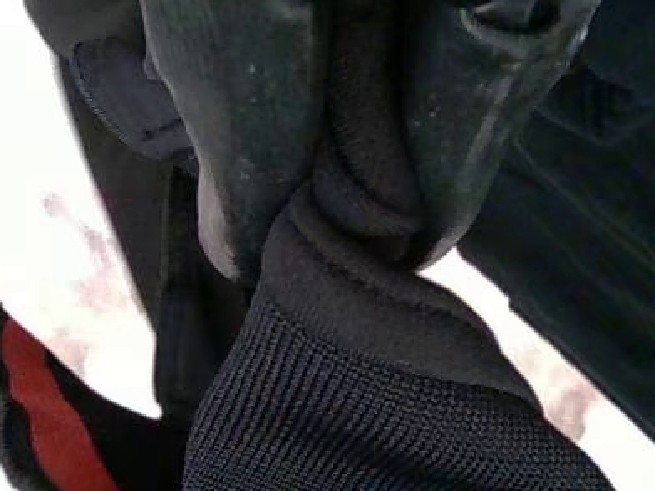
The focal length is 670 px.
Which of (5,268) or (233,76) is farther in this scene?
(5,268)

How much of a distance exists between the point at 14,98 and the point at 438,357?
677mm

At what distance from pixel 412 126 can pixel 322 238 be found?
14 mm

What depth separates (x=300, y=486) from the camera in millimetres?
67

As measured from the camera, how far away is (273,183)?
0.224 ft

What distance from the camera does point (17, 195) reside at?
2.235 feet

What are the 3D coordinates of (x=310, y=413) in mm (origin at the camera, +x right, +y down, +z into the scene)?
(-2, 17, 68)

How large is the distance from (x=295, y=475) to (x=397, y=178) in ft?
0.105

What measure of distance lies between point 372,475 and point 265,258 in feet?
0.082

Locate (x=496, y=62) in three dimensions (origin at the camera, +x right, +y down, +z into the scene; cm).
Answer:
(1.4, -1.5, 5.7)

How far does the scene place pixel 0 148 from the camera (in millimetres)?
662

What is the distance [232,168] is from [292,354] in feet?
0.065

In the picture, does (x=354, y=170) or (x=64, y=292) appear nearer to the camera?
(x=354, y=170)

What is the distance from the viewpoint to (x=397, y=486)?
67 mm

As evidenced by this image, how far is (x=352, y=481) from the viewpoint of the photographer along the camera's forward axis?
0.067 metres

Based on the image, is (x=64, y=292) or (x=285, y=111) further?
(x=64, y=292)

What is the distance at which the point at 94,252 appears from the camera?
71.4cm

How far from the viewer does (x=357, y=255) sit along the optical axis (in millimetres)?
67

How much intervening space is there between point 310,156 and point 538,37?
0.023 metres

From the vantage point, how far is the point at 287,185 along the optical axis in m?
0.069

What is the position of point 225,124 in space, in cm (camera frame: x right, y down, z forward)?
(-0.9, -1.1, 6.2)
